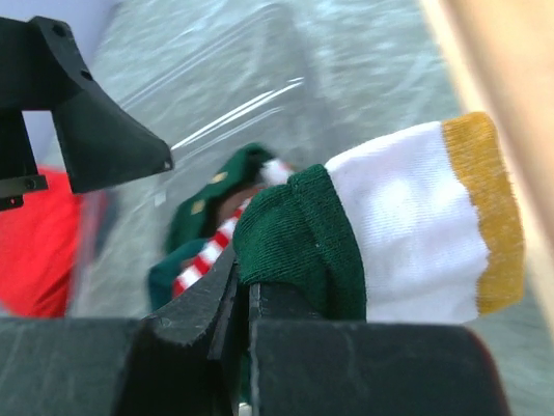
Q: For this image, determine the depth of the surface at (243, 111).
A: 529 mm
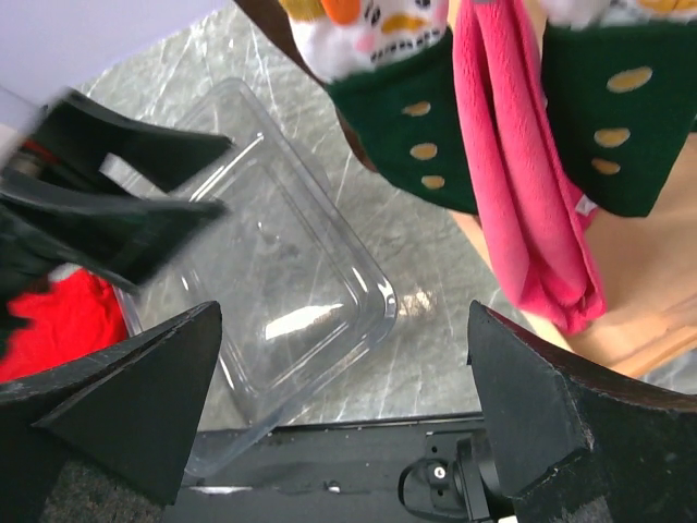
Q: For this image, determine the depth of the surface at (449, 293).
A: 476 mm
